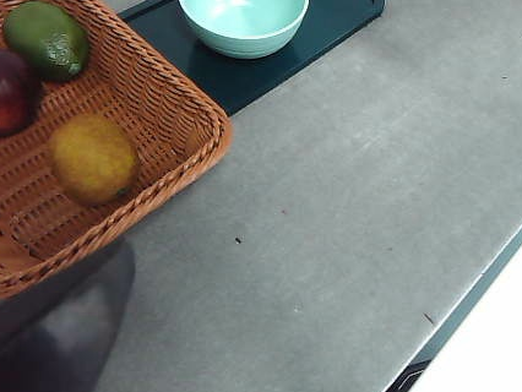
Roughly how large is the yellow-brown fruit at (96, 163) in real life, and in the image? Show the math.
Real size ≈ 6.6 cm
Opposite edges: (69, 120), (117, 196)
Size in pixels = √((117 − 69)² + (196 − 120)²) = 90 px
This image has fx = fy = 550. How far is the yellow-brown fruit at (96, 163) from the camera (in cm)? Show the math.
Depth = focal length × real size / size in pixels = 550 × 6.6 / 90 = 40.3 cm
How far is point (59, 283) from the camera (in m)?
0.099
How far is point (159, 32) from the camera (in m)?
0.553
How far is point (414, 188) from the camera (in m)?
0.485
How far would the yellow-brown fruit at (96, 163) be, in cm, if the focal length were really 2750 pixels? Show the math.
Depth = focal length × real size / size in pixels = 2750 × 6.6 / 90 = 201.7 cm
